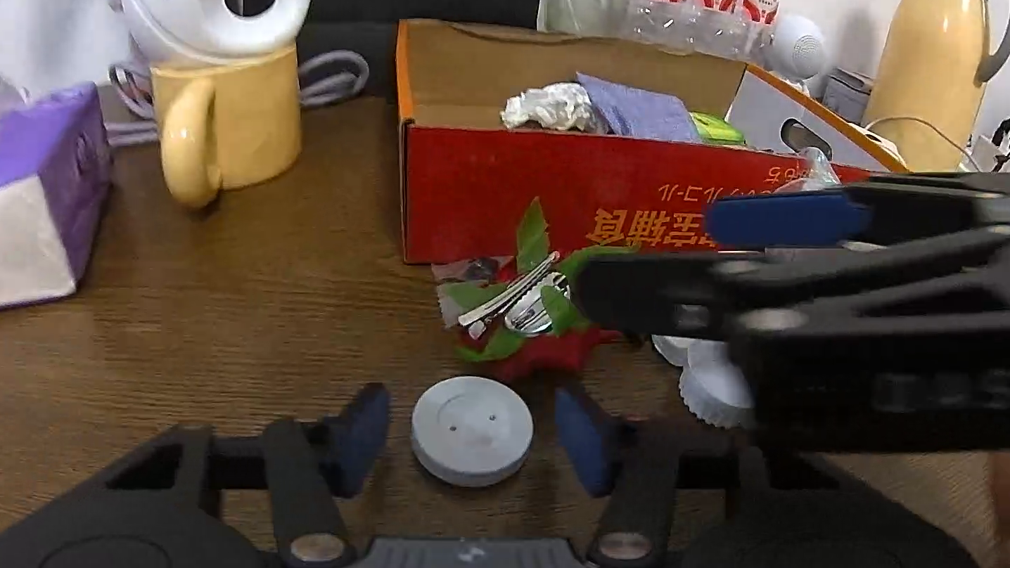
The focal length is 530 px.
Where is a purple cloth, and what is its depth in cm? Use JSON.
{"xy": [638, 114], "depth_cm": 37.6}
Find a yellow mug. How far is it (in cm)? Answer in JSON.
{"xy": [231, 132], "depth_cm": 26.6}
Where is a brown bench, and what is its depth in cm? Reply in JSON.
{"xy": [195, 329], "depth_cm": 19.8}
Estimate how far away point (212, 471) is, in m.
0.078
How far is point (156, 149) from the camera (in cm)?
32.3
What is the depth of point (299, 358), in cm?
19.3
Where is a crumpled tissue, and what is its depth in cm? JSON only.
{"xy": [547, 107], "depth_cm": 37.5}
